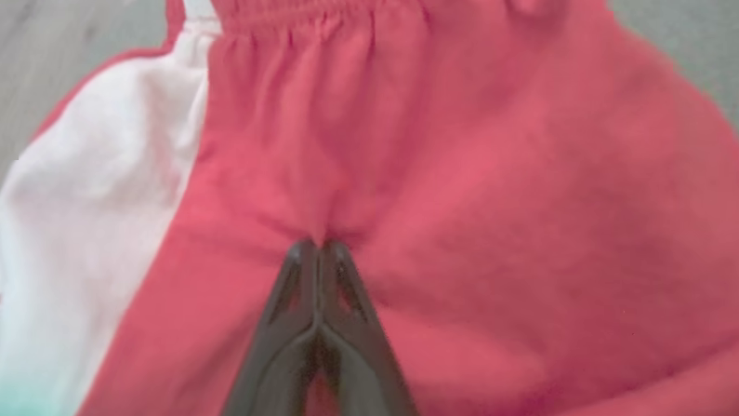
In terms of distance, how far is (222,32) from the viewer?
0.153m

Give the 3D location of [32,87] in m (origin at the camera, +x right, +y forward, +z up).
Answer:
(-0.577, 0.717, 0.208)

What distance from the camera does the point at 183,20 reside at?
15.2cm

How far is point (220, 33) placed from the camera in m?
0.153

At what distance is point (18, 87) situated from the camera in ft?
2.356

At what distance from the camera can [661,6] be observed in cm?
23.4

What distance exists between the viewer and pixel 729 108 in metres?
0.200

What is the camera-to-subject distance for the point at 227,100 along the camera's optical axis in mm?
142

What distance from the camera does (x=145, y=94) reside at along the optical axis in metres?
0.139

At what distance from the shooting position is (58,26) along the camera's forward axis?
77.9 cm
